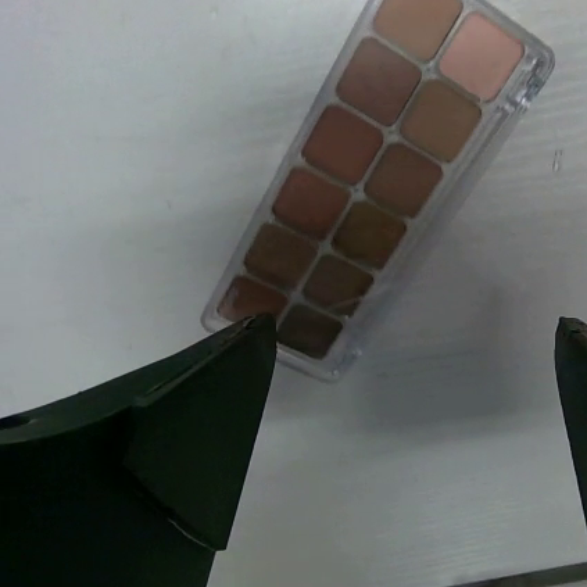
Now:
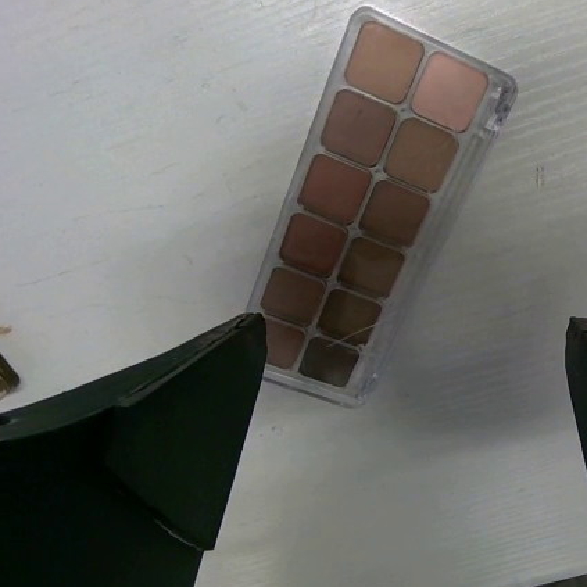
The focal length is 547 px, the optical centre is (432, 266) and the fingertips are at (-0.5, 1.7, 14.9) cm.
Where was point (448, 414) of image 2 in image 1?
[423, 399]
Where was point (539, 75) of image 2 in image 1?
[574, 55]
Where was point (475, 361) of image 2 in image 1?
[457, 347]
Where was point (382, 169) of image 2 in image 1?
[398, 130]
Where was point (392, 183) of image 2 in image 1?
[405, 147]
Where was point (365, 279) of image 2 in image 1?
[361, 247]
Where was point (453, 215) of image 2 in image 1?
[464, 189]
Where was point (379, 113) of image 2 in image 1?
[403, 68]
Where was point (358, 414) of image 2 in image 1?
[333, 389]
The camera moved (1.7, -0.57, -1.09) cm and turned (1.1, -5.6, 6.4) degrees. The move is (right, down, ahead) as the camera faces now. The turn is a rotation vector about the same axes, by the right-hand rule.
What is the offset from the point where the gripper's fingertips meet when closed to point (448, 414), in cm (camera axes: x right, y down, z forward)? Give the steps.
Same point in image 1: (423, 399)
Lens distortion: small
With the camera's turn undone = (423, 399) rotated by (-1.1, 5.6, -6.4) degrees = (492, 408)
Parallax in x = 492 − 448 = 44 px
Pixels from centre = 492 − 432 = 60 px
Depth = (focal length × move right − pixels from centre × move ahead) ÷ parallax = (547 × 1.7 − 60 × (-1.09)) ÷ 44 = (929.9 − (-65.4)) ÷ 44 = 995.3 ÷ 44 = 22.6 cm
Right of the camera = (x − centre x) × depth ÷ focal length = (448 − 432) × 22.6 ÷ 547 = 0.7 cm
Down from the camera = (y − centre y) × depth ÷ focal length = (414 − 266) × 22.6 ÷ 547 = 6.1 cm
From the fingertips = (right, down, depth) − fingertips = (0.7, 6.1, 22.6) − (-0.5, 1.7, 14.9) = (1.2, 4.4, 7.7) cm
Would closing now pinch that exact spot? no
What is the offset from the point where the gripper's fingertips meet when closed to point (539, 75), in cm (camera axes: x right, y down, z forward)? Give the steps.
Same point in image 1: (574, 55)
Lens distortion: small
With the camera's turn undone = (574, 55) rotated by (-1.1, 5.6, -6.4) degrees = (607, 43)
Parallax in x = 607 − 539 = 68 px
Pixels from centre = 607 − 432 = 175 px
Depth = (focal length × move right − pixels from centre × move ahead) ÷ parallax = (547 × 1.7 − 175 × (-1.09)) ÷ 68 = (929.9 − (-190.75)) ÷ 68 = 1120.65 ÷ 68 = 16.5 cm
Right of the camera = (x − centre x) × depth ÷ focal length = (539 − 432) × 16.5 ÷ 547 = 3.2 cm
Down from the camera = (y − centre y) × depth ÷ focal length = (75 − 266) × 16.5 ÷ 547 = -5.8 cm
From the fingertips = (right, down, depth) − fingertips = (3.2, -5.8, 16.5) − (-0.5, 1.7, 14.9) = (3.7, -7.5, 1.6) cm
Would closing now pinch that exact spot? no
